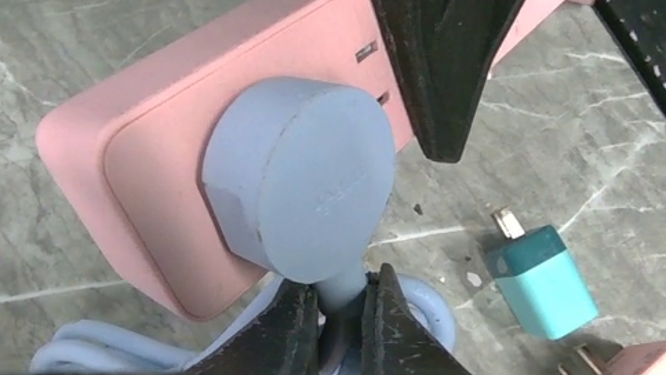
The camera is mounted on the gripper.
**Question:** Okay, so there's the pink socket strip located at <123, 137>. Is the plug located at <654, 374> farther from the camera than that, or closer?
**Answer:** farther

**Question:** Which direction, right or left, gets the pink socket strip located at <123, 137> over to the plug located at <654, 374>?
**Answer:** right

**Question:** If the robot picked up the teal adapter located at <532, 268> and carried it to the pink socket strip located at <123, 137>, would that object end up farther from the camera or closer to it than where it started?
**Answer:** closer

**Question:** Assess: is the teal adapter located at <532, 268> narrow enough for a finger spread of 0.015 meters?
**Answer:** No.

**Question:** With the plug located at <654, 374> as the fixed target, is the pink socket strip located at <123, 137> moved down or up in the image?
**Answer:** down

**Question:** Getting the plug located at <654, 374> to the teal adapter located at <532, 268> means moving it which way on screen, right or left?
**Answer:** left

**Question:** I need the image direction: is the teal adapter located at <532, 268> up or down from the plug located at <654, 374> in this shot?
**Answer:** up

